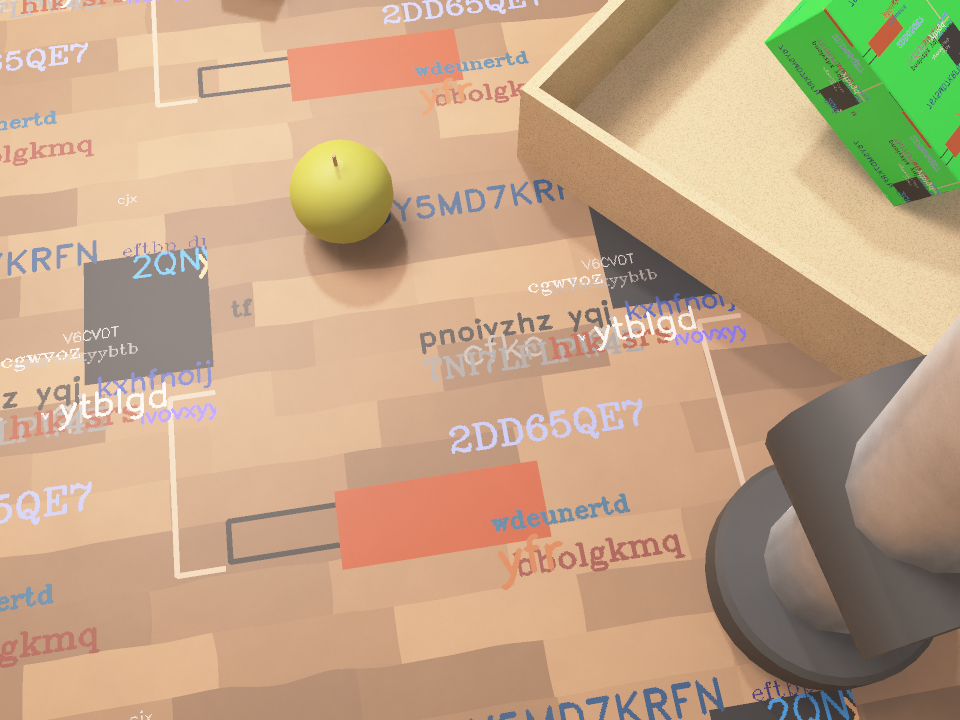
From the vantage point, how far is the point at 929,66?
64.6 centimetres

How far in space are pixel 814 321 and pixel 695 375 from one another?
8.1 centimetres

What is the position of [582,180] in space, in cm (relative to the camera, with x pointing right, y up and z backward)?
(7.0, 12.2, -69.0)

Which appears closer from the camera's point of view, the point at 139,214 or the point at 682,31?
the point at 139,214

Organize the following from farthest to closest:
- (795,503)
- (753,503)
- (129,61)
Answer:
(129,61), (753,503), (795,503)

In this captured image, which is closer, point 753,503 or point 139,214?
point 753,503

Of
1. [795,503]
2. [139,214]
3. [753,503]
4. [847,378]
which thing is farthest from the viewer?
[139,214]

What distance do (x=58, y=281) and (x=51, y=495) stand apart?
0.493ft

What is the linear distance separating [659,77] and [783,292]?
0.701 ft

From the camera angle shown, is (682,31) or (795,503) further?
(682,31)

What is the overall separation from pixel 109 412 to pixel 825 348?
1.502ft

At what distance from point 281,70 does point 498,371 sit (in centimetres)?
29.1

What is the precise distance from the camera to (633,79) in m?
0.75

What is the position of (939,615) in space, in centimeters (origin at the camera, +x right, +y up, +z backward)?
(18.4, -10.2, -40.6)

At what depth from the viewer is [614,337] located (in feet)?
2.19

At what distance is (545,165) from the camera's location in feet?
2.32

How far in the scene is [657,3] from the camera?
744 millimetres

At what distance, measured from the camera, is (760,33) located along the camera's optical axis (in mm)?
767

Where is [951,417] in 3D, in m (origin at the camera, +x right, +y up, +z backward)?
(0.145, -0.018, -0.312)

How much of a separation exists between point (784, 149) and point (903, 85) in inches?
4.06

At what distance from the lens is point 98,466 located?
632mm

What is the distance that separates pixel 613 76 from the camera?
751 millimetres

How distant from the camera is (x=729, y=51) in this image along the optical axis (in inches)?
29.94
